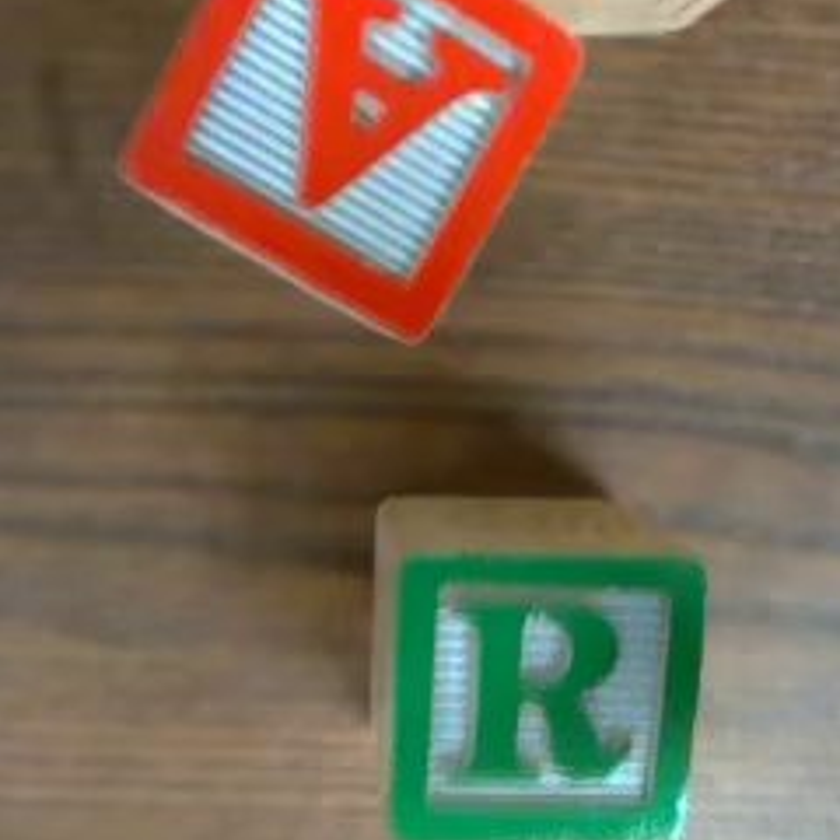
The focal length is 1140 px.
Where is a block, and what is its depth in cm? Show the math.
Location: (358, 99)
Edge pixels: (196, 15), (508, 194)
Size in the image = √((508 - 196)² + (194 - 15)²) = 360 px
Real size ≈ 3.1 cm
Distance = focal length × real size / size in the image = 1140 × 3.1 / 360 = 9.8 cm
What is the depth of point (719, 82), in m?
0.134
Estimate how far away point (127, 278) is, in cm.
13.1
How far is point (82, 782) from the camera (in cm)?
14.1
